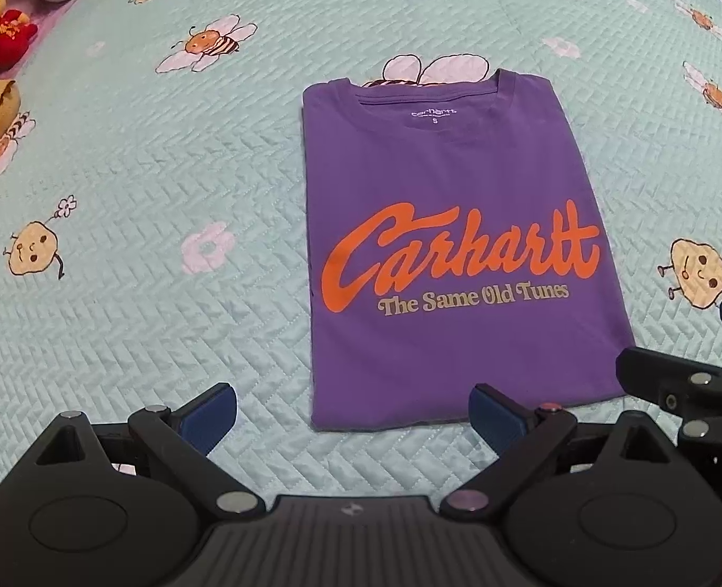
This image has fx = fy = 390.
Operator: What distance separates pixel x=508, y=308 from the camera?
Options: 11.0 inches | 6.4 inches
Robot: 11.0 inches
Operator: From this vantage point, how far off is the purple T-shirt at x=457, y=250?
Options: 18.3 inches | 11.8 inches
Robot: 11.8 inches
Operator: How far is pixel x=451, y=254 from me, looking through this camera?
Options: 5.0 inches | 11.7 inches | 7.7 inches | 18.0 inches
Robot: 11.7 inches
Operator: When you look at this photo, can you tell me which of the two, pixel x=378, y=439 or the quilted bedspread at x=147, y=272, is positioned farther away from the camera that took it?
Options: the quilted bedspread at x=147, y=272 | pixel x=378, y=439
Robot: the quilted bedspread at x=147, y=272
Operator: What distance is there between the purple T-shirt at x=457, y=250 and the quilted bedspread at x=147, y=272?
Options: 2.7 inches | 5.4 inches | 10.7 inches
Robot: 10.7 inches
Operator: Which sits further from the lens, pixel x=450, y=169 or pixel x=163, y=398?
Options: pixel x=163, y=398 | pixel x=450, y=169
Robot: pixel x=450, y=169
